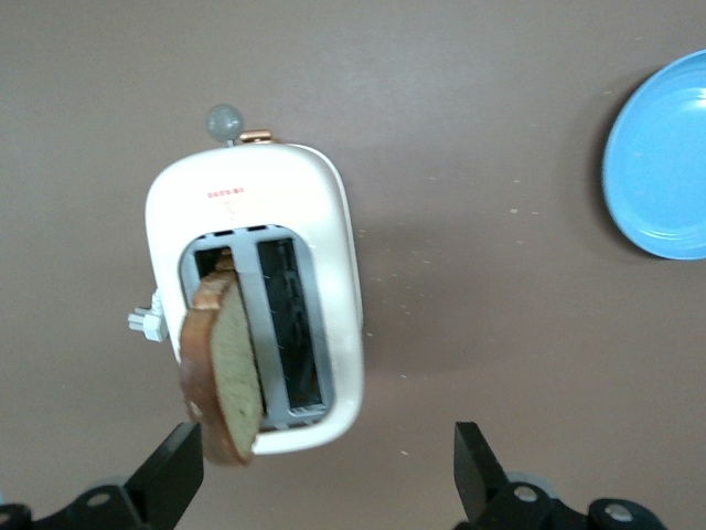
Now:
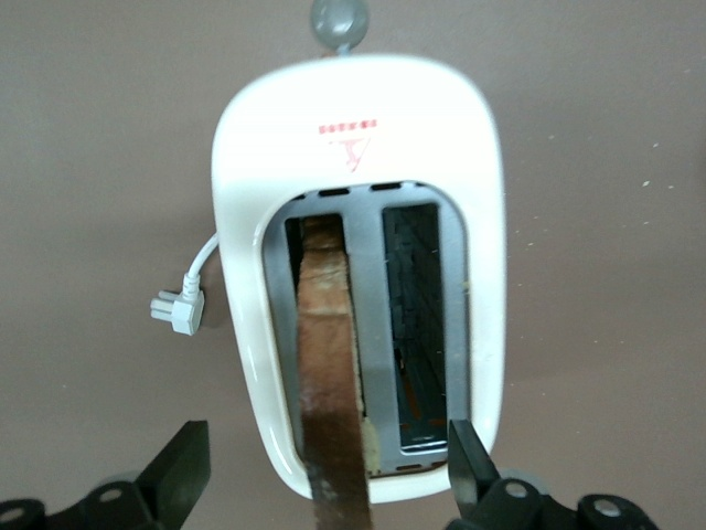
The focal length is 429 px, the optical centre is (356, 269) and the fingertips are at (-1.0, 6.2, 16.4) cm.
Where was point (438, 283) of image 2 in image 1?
[300, 291]
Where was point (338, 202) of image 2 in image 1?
[227, 239]
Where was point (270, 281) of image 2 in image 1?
[187, 293]
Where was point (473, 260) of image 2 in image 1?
[319, 274]
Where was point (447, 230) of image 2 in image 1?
[300, 255]
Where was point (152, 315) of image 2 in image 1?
[130, 326]
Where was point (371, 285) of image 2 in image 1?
[254, 293]
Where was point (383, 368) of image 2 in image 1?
[270, 351]
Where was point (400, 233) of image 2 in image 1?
[274, 258]
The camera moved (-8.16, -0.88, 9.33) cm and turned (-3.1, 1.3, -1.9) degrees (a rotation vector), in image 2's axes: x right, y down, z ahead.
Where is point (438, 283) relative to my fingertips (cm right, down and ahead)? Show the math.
Match in image 1: (300, 291)
Lens distortion: small
Without the rotation = (300, 291) rotated by (3.1, -1.3, 1.9) degrees = (290, 266)
Parallax in x = 290 - 438 = -148 px
Pixels from centre = 290 - 356 = -66 px
Depth = (focal length × move right - pixels from centre × move ahead) / parallax = (429 × (-8.16) - (-66) × 9.33) / (-148) = (-3500.64 - (-615.78)) / (-148) = -2884.86 / (-148) = 19.5 cm
Right of the camera = (x - centre x) × depth / focal length = (438 - 356) × 19.5 / 429 = 3.7 cm
Down from the camera = (y - centre y) × depth / focal length = (283 - 269) × 19.5 / 429 = 0.6 cm
Offset = (right, down, depth) - fingertips = (3.7, 0.6, 19.5) - (-1.0, 6.2, 16.4) = (4.7, -5.6, 3.1) cm
Between the fingers? no
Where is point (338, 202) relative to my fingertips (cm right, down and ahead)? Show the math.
Match in image 1: (227, 239)
Lens distortion: small
Without the rotation = (227, 239) rotated by (3.1, -1.3, 1.9) degrees = (217, 211)
Parallax in x = 217 - 338 = -121 px
Pixels from centre = 217 - 356 = -139 px
Depth = (focal length × move right - pixels from centre × move ahead) / parallax = (429 × (-8.16) - (-139) × 9.33) / (-121) = (-3500.64 - (-1296.87)) / (-121) = -2203.77 / (-121) = 18.2 cm
Right of the camera = (x - centre x) × depth / focal length = (338 - 356) × 18.2 / 429 = -0.8 cm
Down from the camera = (y - centre y) × depth / focal length = (202 - 269) × 18.2 / 429 = -2.8 cm
Offset = (right, down, depth) - fingertips = (-0.8, -2.8, 18.2) - (-1.0, 6.2, 16.4) = (0.2, -9.0, 1.8) cm
Between the fingers? no
